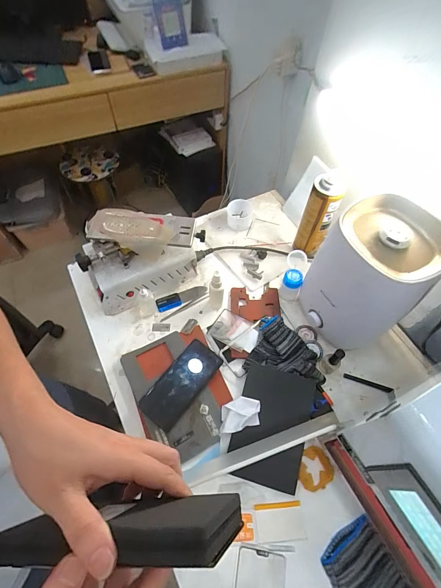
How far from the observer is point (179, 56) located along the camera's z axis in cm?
107.2

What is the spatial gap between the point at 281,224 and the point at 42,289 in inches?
51.61

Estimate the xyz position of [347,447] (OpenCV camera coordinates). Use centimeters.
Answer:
(16.1, 19.4, 38.8)

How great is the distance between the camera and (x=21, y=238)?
1546 mm

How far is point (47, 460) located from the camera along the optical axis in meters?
0.22

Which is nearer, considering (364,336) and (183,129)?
(364,336)

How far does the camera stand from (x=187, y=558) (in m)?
0.18

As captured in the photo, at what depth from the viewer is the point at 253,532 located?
480 millimetres

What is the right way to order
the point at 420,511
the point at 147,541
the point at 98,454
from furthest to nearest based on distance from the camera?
the point at 420,511 → the point at 98,454 → the point at 147,541

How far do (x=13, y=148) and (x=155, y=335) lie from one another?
0.96 m

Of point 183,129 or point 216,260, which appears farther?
point 183,129

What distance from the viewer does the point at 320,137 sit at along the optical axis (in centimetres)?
104.0

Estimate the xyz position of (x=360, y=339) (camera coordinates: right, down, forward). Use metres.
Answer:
(0.270, 0.087, 0.594)

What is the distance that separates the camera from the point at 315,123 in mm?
979

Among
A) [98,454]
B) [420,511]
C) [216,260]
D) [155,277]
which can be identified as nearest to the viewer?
[98,454]

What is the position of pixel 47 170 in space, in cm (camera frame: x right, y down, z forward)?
(-94.6, -67.8, 168.1)

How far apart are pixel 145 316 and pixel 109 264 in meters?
0.13

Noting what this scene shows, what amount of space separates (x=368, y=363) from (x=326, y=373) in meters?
0.11

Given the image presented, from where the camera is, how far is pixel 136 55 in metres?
1.20

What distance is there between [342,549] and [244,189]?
53.11 inches

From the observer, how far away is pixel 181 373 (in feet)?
1.95

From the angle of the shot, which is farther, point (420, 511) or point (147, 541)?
point (420, 511)

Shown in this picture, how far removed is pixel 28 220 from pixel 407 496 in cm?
166.6
